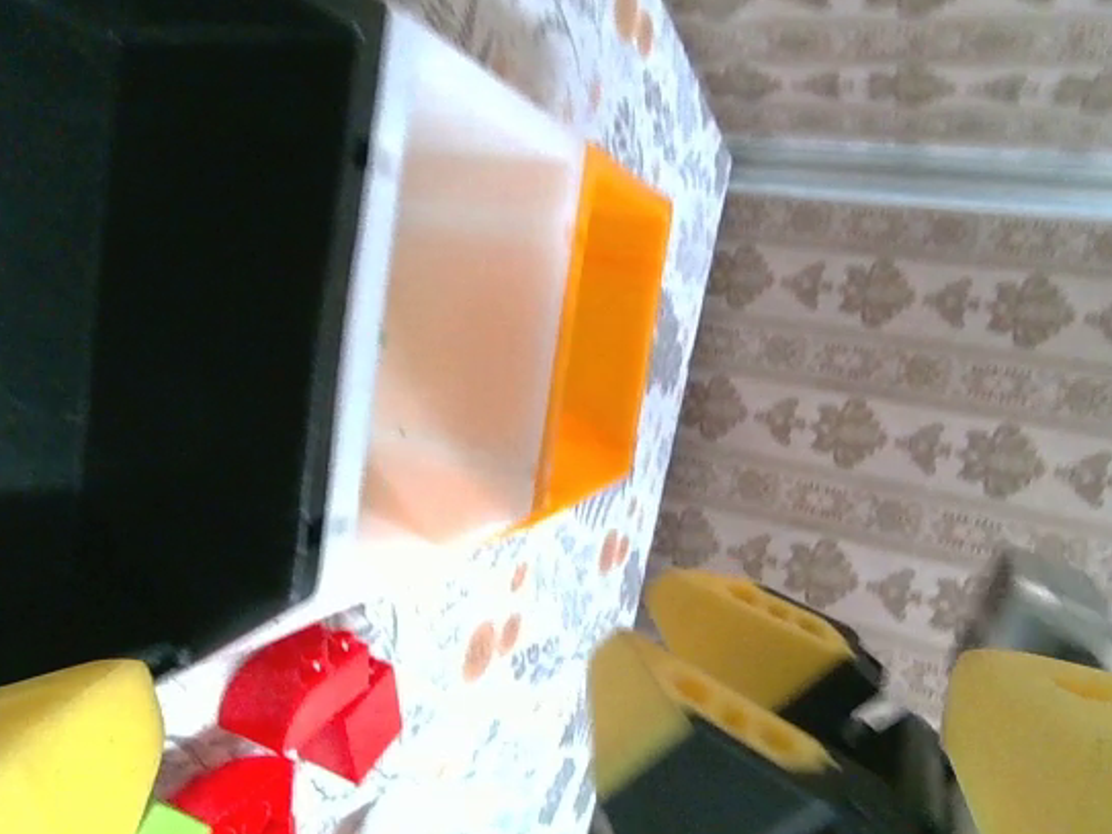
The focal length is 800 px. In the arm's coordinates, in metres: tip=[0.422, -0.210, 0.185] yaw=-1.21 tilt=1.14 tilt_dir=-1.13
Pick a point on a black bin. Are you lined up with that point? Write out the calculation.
Black bin: pixel (80, 275)
Where the gripper would land if it went straight down: left of the picture
Gap right in the picture ≈ 0.065 m
Gap up in the picture ≈ 0.022 m
Picture right, in the arm's axes = (cos(yaw), sin(yaw)) = (cos(-1.21), sin(-1.21)) = (0.353, -0.936)
Picture up, in the arm's axes = (-sin(yaw), cos(yaw)) = (0.936, 0.353)
Move = gap right · picture right + gap up · picture up = 0.065 · (0.353, -0.936) + 0.022 · (0.936, 0.353) = (0.044, -0.053) m
Goal = tip + move = (0.422, -0.210) + (0.044, -0.053) = (0.466, -0.263) m
Distance to move = √(0.044² + (-0.053)²) = 0.069 m
Lined up (within 0.02 m)? 0.069 ≥ 0.02, so no
